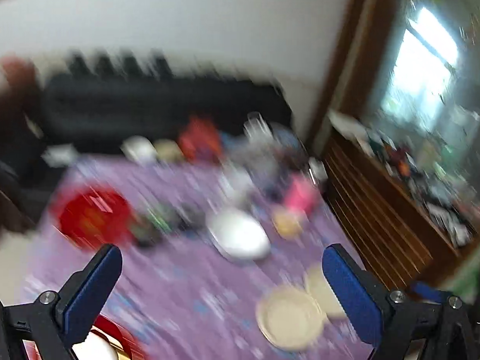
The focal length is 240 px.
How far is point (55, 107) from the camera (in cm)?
125.2
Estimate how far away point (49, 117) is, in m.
1.25
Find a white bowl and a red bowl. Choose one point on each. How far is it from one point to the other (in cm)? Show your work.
White bowl: pixel (238, 235), depth: about 60.5 cm
Red bowl: pixel (96, 218), depth: about 55.9 cm
Offset in the image plane: about 37.7 cm
Depth offset = 60.5 - 55.9 = 4.6 cm
Distance = sqrt(offset in the image plane^2 + depth offset^2) = sqrt(37.7^2 + 4.6^2) = 38.0 cm
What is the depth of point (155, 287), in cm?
45.4
